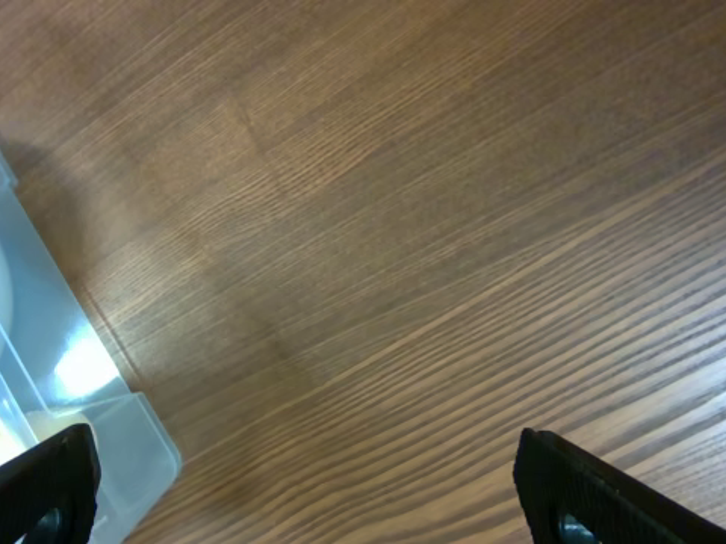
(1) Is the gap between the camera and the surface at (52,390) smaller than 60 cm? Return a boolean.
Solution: True
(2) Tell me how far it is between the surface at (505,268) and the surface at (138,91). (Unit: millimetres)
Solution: approx 303 mm
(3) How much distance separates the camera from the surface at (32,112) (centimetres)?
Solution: Its depth is about 37.8 cm.
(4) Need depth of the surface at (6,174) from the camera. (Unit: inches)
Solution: That's 14.8 in.
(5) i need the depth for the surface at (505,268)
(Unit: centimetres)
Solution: The camera is 33.3 cm from the surface at (505,268).
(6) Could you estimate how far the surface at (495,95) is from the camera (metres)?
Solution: It's roughly 0.333 m from the lens.
